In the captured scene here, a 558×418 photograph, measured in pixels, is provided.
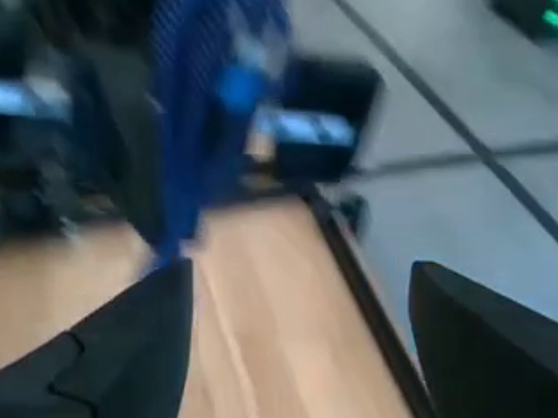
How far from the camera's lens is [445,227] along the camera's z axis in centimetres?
205.0

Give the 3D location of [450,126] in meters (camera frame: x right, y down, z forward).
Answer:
(0.747, -0.362, 2.535)

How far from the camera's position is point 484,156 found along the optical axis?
238.3 centimetres

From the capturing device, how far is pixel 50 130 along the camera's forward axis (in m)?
0.23

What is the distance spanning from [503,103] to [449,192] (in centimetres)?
78.9

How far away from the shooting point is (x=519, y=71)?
116.86 inches

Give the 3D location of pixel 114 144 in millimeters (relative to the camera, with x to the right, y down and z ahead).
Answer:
(-61, -24, 208)

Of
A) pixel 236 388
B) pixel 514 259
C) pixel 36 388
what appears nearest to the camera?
pixel 36 388

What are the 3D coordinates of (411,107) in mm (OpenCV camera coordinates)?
(597, -462, 2615)

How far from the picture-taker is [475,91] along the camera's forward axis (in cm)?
277.2

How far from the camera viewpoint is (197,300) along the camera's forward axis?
65.4 centimetres

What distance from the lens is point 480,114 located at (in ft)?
8.62

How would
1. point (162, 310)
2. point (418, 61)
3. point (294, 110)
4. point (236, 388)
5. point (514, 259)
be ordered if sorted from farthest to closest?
1. point (418, 61)
2. point (514, 259)
3. point (236, 388)
4. point (294, 110)
5. point (162, 310)

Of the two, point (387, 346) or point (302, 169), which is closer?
point (302, 169)

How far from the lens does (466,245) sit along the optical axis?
199.3 cm

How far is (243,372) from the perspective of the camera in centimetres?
59.5

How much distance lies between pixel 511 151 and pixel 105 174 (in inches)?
96.81

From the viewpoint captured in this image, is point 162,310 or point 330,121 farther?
point 330,121

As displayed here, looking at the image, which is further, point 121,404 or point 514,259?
point 514,259

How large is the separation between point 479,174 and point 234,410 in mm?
1952

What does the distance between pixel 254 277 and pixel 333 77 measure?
1.529ft

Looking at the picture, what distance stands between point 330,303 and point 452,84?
7.818 ft

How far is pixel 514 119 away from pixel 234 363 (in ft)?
7.77
